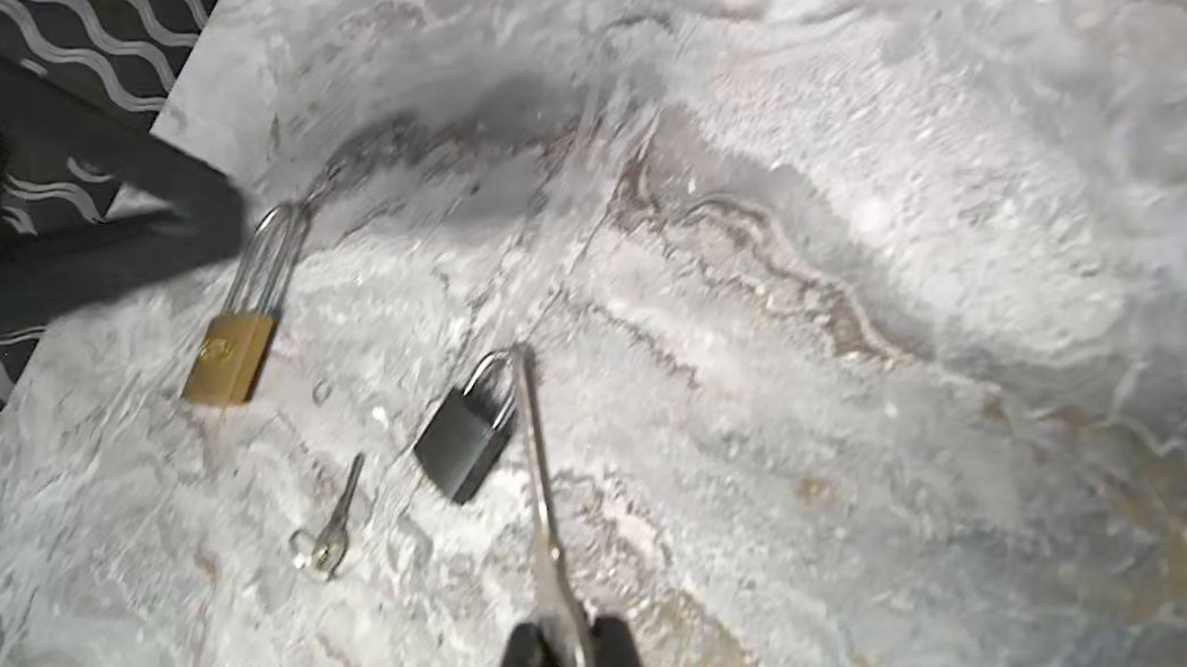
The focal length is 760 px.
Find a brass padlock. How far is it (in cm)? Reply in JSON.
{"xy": [234, 344], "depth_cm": 40.2}
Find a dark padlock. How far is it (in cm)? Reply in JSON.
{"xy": [460, 446], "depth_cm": 26.5}
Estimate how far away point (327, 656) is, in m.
0.28
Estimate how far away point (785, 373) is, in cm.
21.3
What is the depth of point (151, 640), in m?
0.35
